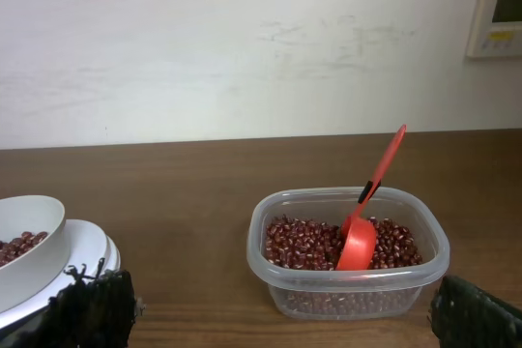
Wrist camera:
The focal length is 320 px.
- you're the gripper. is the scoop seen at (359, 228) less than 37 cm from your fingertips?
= Yes
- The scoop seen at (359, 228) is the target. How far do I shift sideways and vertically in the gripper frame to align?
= 6.0 cm to the right, then 8.5 cm down
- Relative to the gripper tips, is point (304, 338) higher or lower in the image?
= Lower
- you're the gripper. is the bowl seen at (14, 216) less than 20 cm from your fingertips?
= No
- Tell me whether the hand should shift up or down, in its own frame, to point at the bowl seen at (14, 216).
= Down
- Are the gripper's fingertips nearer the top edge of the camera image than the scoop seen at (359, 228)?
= No
